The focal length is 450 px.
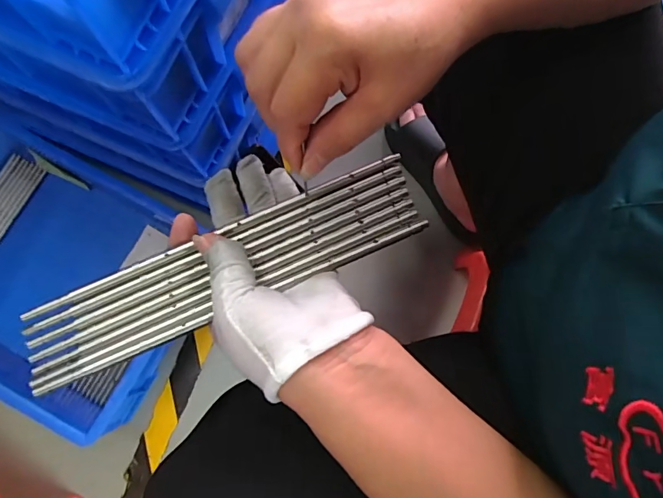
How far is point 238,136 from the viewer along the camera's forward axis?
506 mm

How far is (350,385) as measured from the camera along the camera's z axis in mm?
232

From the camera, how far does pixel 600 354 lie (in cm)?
18.9

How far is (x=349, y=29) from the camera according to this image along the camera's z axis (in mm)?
211

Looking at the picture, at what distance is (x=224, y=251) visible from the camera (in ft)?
0.854

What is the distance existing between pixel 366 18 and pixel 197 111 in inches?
9.29

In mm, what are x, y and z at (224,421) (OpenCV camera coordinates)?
(-77, 124, 322)

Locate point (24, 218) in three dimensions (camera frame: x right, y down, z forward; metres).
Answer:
(-0.472, -0.048, 0.689)

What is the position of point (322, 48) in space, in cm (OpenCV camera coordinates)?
(-0.4, -9.4, 21.1)

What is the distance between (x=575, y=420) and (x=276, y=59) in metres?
0.223

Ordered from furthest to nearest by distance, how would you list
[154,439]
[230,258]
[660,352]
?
[154,439], [230,258], [660,352]

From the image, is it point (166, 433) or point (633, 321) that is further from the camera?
point (166, 433)

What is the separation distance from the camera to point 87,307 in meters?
0.270

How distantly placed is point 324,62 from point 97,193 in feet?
2.008

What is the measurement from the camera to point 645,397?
0.519 feet

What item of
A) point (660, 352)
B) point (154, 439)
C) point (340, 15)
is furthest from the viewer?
point (154, 439)

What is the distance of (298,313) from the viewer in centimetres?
24.0

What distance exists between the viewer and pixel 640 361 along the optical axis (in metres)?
0.167

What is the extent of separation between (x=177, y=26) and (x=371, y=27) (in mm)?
175

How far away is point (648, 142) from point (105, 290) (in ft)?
1.010

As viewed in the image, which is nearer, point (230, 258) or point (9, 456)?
point (230, 258)

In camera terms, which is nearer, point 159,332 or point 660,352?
point 660,352

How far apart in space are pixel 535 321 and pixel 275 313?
0.168 metres
